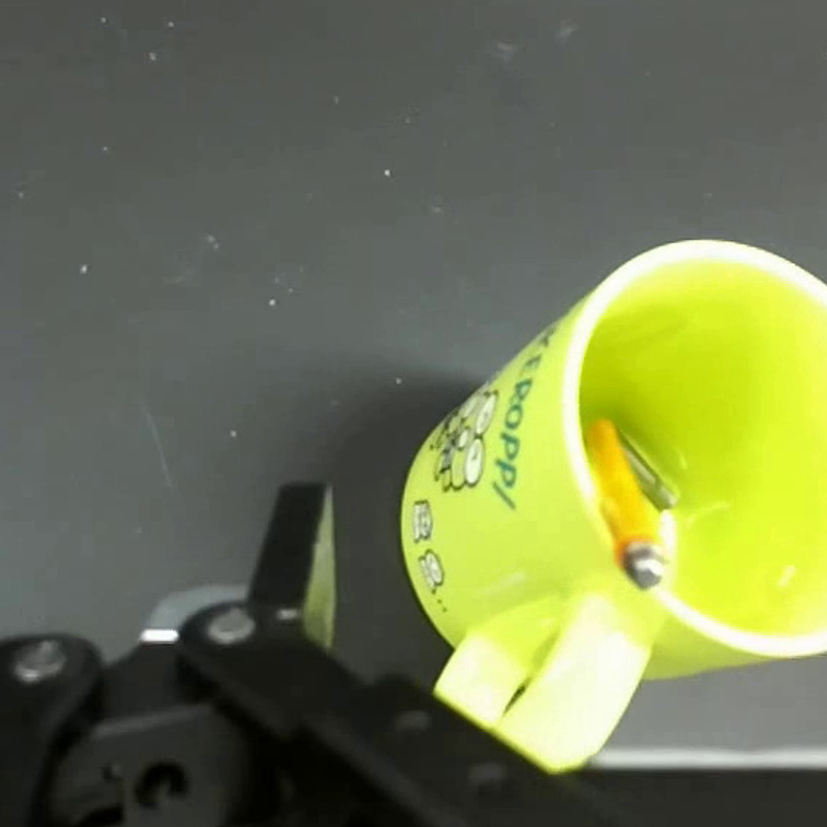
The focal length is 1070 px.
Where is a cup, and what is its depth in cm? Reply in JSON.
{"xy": [709, 350], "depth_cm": 25.1}
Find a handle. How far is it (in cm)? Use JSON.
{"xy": [546, 697], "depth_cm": 19.5}
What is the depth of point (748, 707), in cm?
30.1
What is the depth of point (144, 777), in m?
0.113
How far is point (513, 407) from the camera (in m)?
0.219
